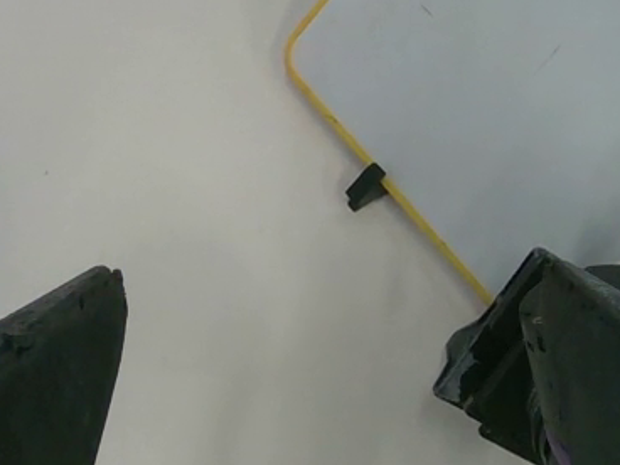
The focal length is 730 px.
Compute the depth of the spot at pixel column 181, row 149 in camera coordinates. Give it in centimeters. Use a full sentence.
In camera coordinates, the spot at pixel column 181, row 149 has a depth of 51.7 cm.
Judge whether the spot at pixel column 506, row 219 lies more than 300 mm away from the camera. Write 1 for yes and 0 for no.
1
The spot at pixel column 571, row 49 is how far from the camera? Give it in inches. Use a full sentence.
The estimated depth of the spot at pixel column 571, row 49 from the camera is 17.4 in.
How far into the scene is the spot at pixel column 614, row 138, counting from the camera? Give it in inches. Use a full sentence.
The distance from the camera to the spot at pixel column 614, row 138 is 17.0 in.
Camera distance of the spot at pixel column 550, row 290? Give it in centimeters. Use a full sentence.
The estimated depth of the spot at pixel column 550, row 290 from the camera is 14.0 cm.
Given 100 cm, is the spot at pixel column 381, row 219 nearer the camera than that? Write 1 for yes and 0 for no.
1
